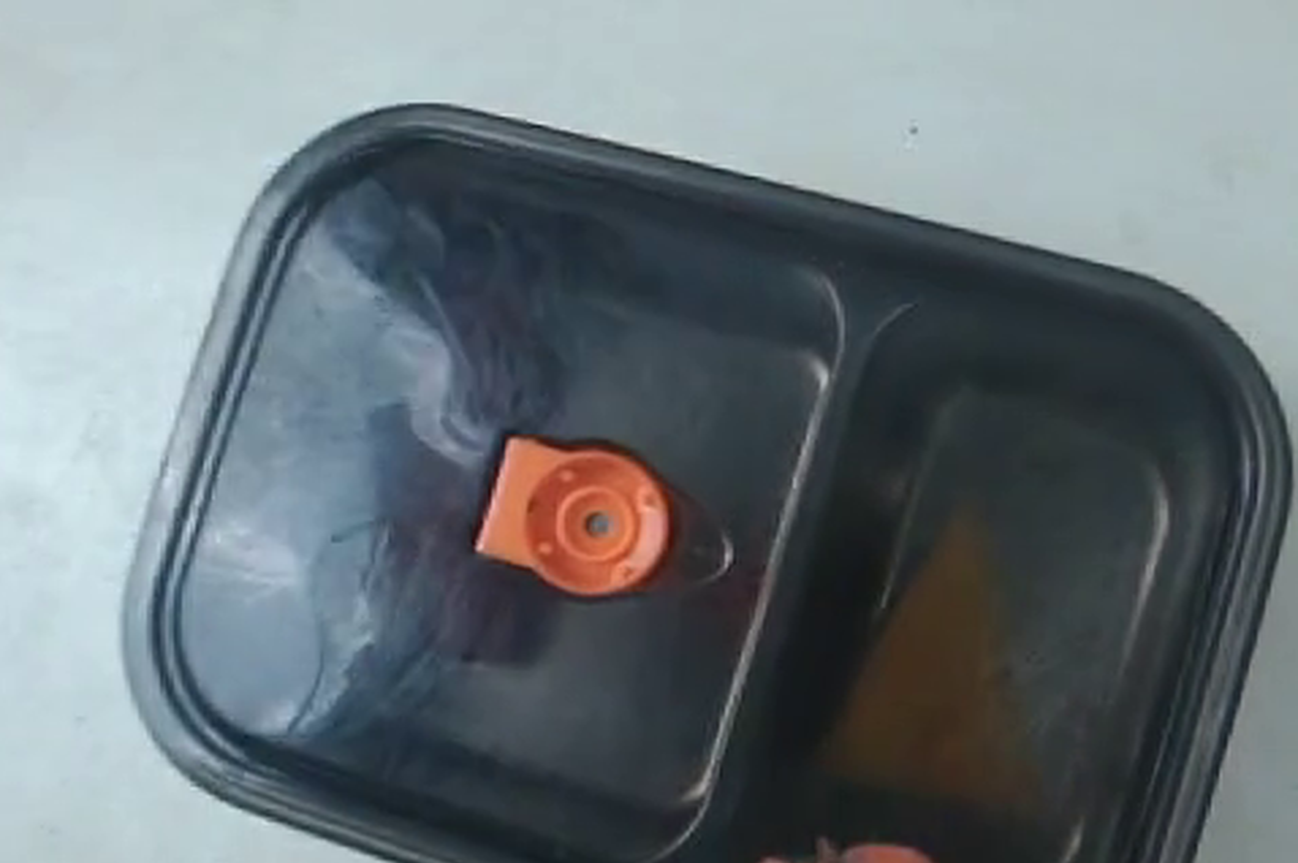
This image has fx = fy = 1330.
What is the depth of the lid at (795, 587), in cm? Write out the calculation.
True span ≈ 22.1 cm
Endpoints: (178, 432), (1234, 698)
Span in pixels = √((1234 − 178)² + (698 − 432)²) = 1089 px
Distance from the camera = focal length × true span / span in pixels = 1330 × 22.1 / 1089 = 27.0 cm
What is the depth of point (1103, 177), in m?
0.327
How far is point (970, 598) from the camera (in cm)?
26.1
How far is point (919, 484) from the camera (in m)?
0.263
